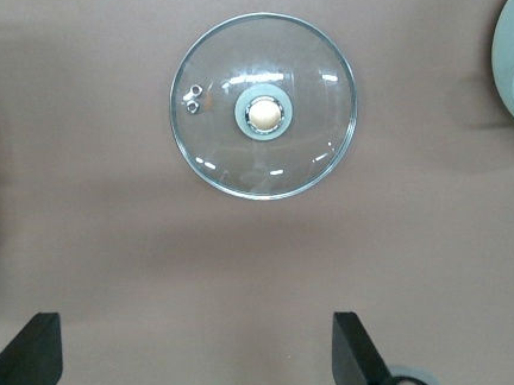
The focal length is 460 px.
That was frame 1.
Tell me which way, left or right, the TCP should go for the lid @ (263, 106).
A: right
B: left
A
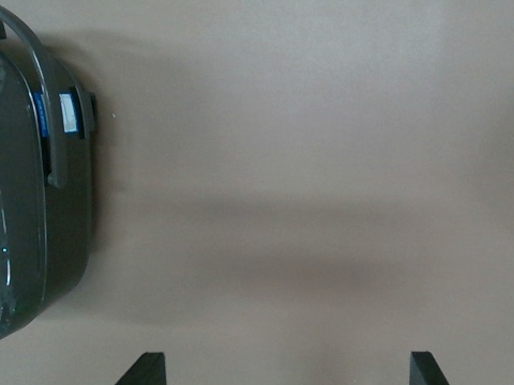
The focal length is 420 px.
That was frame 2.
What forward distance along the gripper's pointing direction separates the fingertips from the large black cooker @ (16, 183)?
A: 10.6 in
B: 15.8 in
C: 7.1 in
A
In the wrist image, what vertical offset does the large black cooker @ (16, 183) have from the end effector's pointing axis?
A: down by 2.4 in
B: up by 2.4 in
B
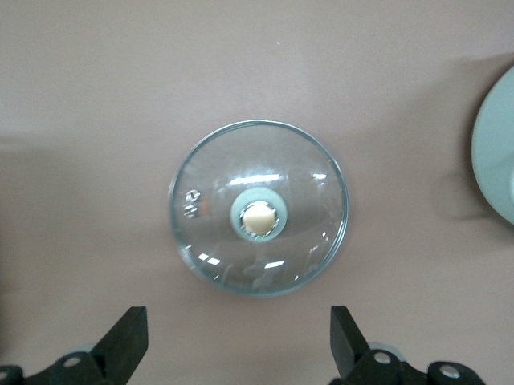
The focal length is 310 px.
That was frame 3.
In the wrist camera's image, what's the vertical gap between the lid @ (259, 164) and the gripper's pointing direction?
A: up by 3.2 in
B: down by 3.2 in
A
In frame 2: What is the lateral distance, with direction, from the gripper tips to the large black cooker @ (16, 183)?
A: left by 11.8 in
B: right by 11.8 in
A
